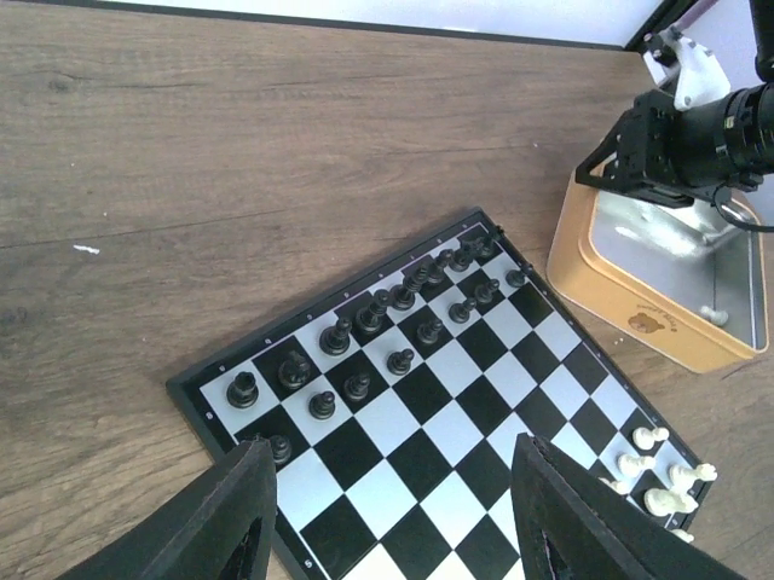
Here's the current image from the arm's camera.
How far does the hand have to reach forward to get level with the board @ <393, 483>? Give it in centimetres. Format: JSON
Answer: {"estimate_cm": 13.4}
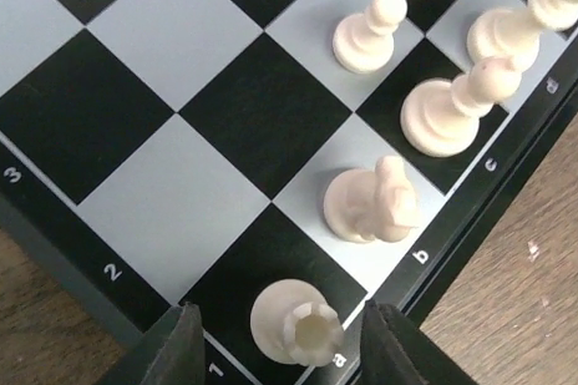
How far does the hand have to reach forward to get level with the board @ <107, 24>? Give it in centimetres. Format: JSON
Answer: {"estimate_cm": 5.2}
